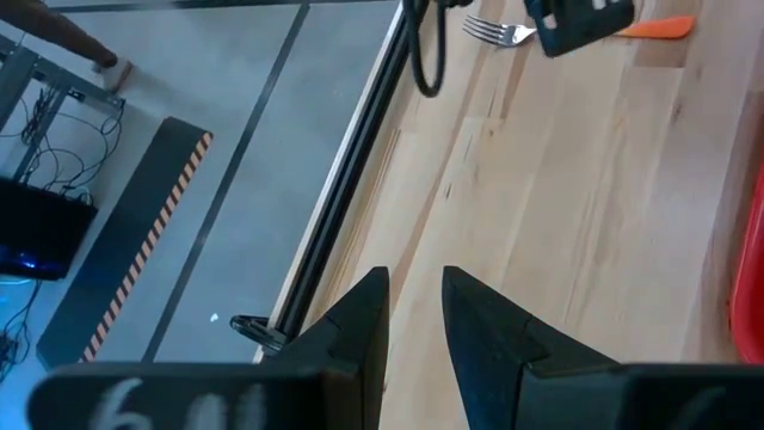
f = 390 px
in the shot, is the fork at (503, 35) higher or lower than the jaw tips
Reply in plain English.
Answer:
The fork at (503, 35) is higher in the shot.
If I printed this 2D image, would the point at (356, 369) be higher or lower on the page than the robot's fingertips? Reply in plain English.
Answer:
In the 2D image, the point at (356, 369) appears lower than the robot's fingertips.
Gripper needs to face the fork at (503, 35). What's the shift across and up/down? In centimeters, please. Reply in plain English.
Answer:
Go 11.7 cm to the right and 10.0 cm up.
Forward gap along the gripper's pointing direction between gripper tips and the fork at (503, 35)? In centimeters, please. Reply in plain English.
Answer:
Estimated 36.3 cm.
